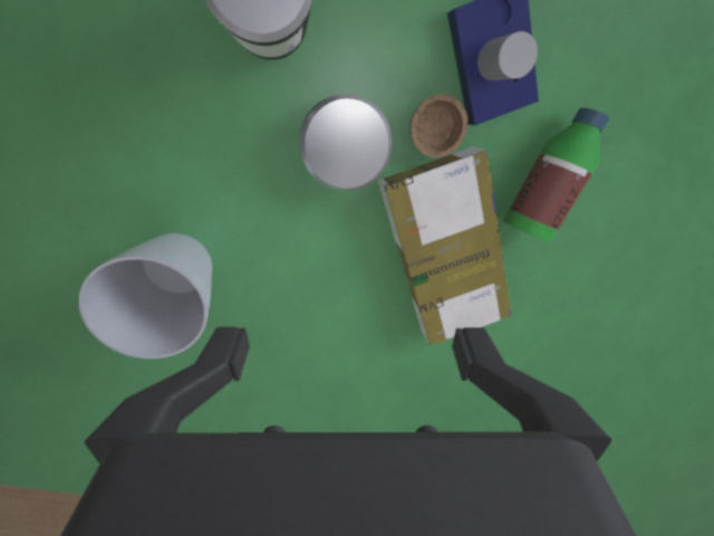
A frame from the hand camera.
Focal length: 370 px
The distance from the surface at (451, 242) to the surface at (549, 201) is 10.4 cm.
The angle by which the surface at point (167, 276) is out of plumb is 90°.
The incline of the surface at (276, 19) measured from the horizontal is 0°.
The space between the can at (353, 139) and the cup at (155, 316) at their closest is 13.1 cm.
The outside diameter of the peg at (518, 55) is 3.4 cm.
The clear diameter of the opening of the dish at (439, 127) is 4.7 cm.
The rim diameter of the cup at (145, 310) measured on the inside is 9.2 cm.
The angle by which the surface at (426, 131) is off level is 0°.
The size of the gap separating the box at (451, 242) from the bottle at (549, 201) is 1.2 cm.
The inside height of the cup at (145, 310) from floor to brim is 9.3 cm.
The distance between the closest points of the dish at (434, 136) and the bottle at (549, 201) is 8.6 cm.
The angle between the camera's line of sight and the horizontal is 64°.
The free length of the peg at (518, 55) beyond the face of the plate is 4.0 cm.
